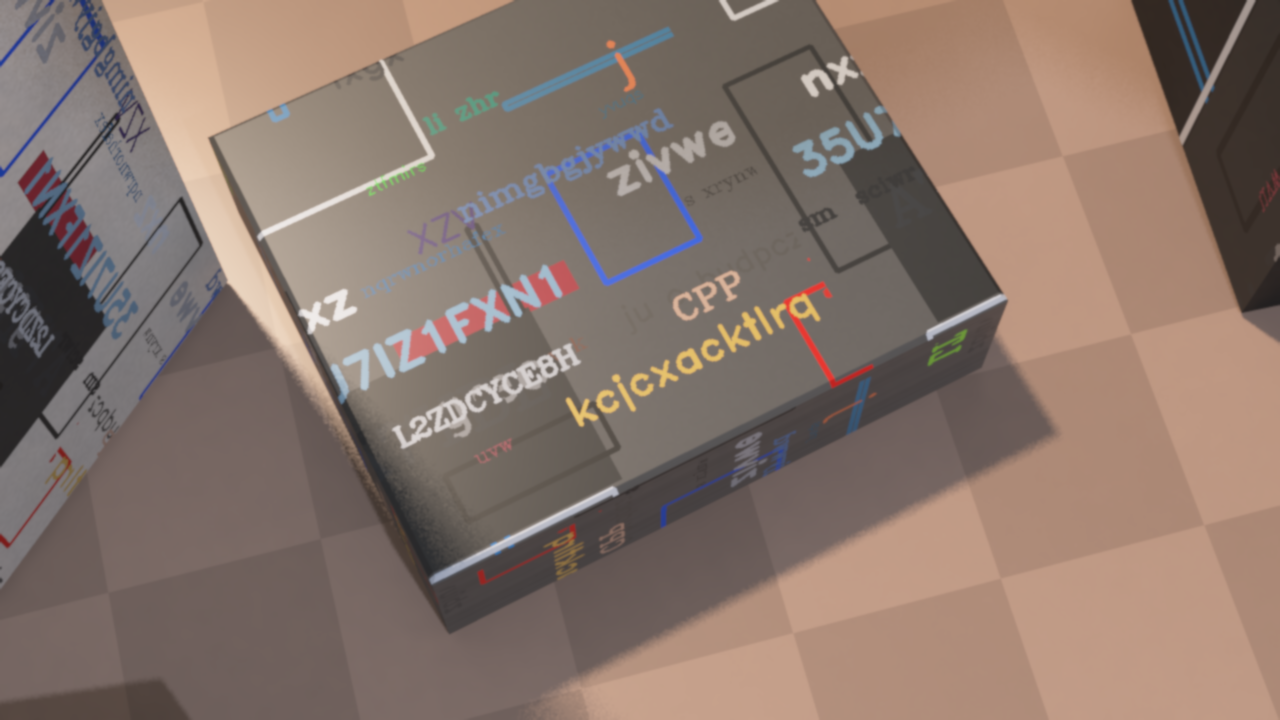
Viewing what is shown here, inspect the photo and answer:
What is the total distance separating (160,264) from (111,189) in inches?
0.98

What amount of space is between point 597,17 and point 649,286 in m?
0.042

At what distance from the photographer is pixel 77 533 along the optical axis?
0.294 meters

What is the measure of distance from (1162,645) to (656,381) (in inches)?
3.11

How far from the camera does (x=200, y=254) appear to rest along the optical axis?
0.964 ft

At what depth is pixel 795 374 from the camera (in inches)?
10.81

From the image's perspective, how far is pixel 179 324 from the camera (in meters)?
0.299

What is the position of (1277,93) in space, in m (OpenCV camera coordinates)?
(0.084, -0.035, 0.276)

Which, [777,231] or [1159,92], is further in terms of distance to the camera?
[1159,92]

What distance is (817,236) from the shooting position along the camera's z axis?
282 millimetres

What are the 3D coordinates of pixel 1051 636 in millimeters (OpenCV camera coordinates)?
(56, 38, 288)

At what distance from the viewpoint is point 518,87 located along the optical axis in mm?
291

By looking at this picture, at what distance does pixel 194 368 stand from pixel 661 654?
0.259 feet

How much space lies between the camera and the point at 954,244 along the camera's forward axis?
0.924 ft

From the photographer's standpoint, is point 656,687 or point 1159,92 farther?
point 1159,92

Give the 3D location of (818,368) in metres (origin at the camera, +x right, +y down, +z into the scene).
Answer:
(0.023, 0.001, 0.275)

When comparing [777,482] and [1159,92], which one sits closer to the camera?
[777,482]

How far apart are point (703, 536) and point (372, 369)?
5.3cm

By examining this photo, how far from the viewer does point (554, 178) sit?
285 mm

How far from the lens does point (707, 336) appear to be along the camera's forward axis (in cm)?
27.7

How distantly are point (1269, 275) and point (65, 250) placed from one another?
0.162 m
